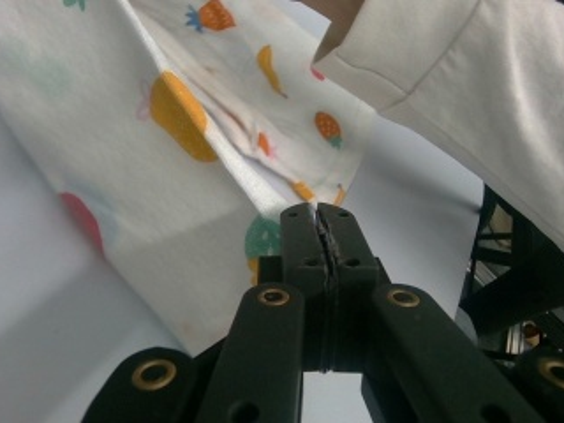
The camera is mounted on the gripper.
(1) What's the z-distance of the point at (471, 196) from the camera?
Solution: The distance from the camera to the point at (471, 196) is 32.6 centimeters.
(2) What's the z-distance of the point at (111, 300) from the camera?
Solution: The distance from the camera to the point at (111, 300) is 14.9 centimeters.
(3) What's the z-distance of the point at (281, 64) from the camera?
Solution: The distance from the camera to the point at (281, 64) is 27.3 centimeters.
(4) What's the z-distance of the point at (506, 62) from the camera?
Solution: The distance from the camera to the point at (506, 62) is 18.3 centimeters.
(5) What's the z-distance of the point at (392, 316) from the camera?
Solution: The distance from the camera to the point at (392, 316) is 6.7 centimeters.
(6) What's the z-distance of the point at (73, 286) from the camera?
Solution: The distance from the camera to the point at (73, 286) is 14.5 centimeters.
